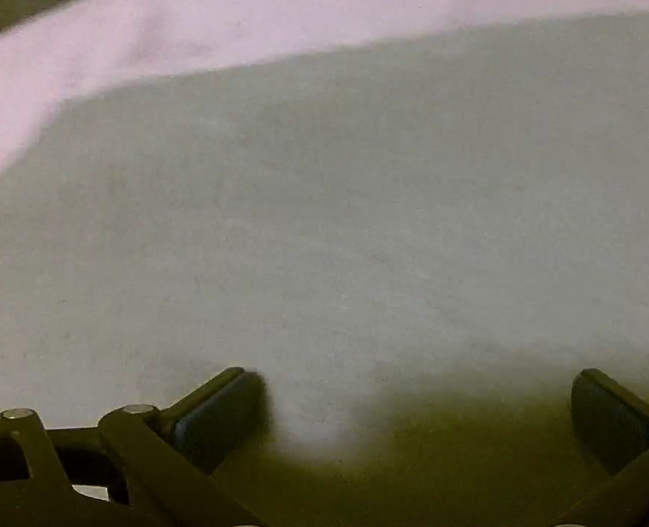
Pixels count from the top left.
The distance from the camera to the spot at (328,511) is thirteen centimetres.
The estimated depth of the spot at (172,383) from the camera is sixteen centimetres.
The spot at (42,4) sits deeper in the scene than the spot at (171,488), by ninety-one centimetres.
